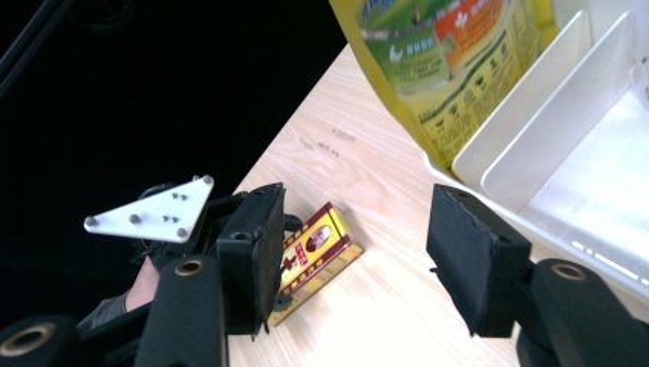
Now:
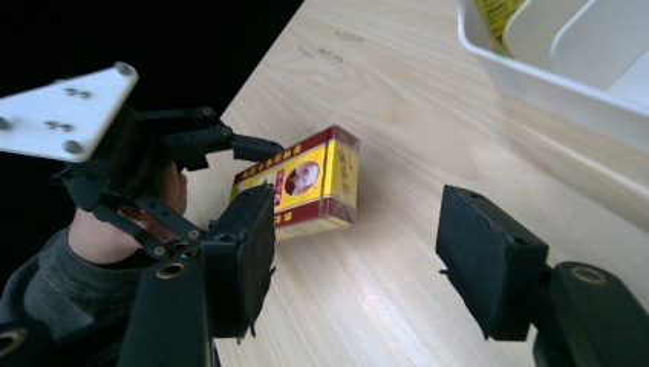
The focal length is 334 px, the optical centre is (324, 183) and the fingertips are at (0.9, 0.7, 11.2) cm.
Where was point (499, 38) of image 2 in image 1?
[449, 169]
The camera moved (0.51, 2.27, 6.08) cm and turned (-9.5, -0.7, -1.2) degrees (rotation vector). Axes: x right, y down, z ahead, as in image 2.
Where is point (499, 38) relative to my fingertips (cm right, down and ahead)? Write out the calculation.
In image 1: (449, 169)
Lens distortion: small
Without the rotation = (449, 169) rotated by (9.5, 0.7, 1.2) degrees = (457, 115)
Parallax in y = 115 - 38 = 77 px
Pixels from centre = 115 - 183 = -68 px
Depth = (focal length × move down - pixels from centre × move ahead) / parallax = (334 × 2.27 - (-68) × 6.08) / 77 = (758.18 - (-413.44)) / 77 = 1171.62 / 77 = 15.2 cm
Right of the camera ≈ 8.1 cm
Down from the camera ≈ -6.7 cm
Offset = (right, down, depth) - fingertips = (8.1, -6.7, 15.2) - (0.9, 0.7, 11.2) = (7.2, -7.4, 4.0) cm
Between the fingers? no
